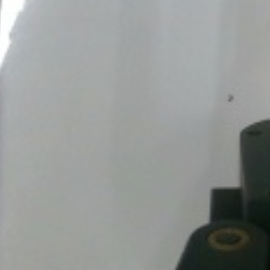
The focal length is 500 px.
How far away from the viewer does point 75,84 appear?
0.646 ft

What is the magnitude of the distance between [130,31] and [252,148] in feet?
0.307

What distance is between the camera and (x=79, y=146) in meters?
0.194

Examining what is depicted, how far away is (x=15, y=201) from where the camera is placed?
0.198m

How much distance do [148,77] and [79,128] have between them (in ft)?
0.104

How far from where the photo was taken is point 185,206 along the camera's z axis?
18.1cm

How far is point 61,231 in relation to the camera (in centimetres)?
19.2

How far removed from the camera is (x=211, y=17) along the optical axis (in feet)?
0.610

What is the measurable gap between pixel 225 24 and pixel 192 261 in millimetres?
128

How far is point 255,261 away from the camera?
7.2cm

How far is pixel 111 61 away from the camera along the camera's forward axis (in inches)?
7.64

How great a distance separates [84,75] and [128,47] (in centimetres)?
1.9

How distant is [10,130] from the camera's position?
7.91 inches

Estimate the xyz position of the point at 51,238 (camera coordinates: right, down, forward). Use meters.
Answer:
(-0.029, 0.038, 0.193)

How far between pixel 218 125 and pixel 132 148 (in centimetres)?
3.2

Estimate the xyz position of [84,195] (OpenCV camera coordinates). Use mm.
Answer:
(-17, 22, 191)

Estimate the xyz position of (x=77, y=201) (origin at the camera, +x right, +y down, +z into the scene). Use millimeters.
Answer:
(-20, 25, 192)

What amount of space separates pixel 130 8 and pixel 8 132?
6.5 centimetres
